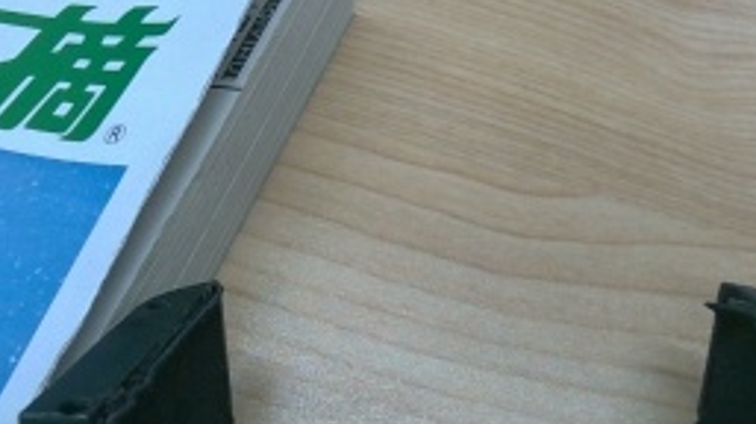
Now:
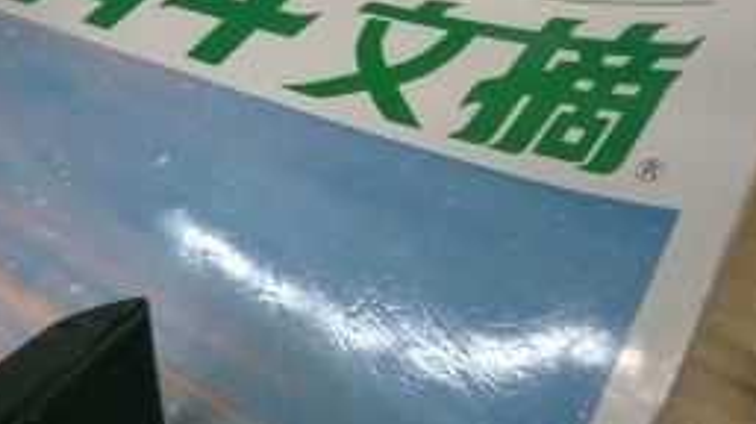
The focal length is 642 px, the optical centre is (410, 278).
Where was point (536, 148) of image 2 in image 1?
[28, 123]
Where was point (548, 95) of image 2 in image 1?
[49, 75]
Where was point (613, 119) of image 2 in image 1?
[98, 92]
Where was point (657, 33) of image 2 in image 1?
[148, 15]
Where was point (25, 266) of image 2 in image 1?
out of view
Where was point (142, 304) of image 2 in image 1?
on the gripper
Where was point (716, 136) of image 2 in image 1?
[171, 101]
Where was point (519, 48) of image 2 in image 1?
[33, 33]
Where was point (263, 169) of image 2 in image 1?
out of view
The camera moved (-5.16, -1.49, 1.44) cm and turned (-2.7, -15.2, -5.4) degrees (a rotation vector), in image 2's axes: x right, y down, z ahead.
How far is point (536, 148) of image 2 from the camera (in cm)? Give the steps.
Same point in image 1: (28, 123)
Lens distortion: small
Corrected for the turn = (28, 123) rotated by (2.7, 15.2, 5.4) degrees = (243, 84)
Parallax in x = 243 - 536 = -293 px
Pixels from centre = 243 - 410 = -167 px
Depth = (focal length * move right - pixels from centre * move ahead) / parallax = (642 * (-5.16) - (-167) * 1.44) / (-293) = (-3312.72 - (-240.48)) / (-293) = -3072.24 / (-293) = 10.5 cm
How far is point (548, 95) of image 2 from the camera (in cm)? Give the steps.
Same point in image 1: (49, 75)
Lens distortion: small
Corrected for the turn = (49, 75) rotated by (2.7, 15.2, 5.4) degrees = (264, 40)
Parallax in x = 264 - 548 = -284 px
Pixels from centre = 264 - 410 = -146 px
Depth = (focal length * move right - pixels from centre * move ahead) / parallax = (642 * (-5.16) - (-146) * 1.44) / (-284) = (-3312.72 - (-210.24)) / (-284) = -3102.48 / (-284) = 10.9 cm
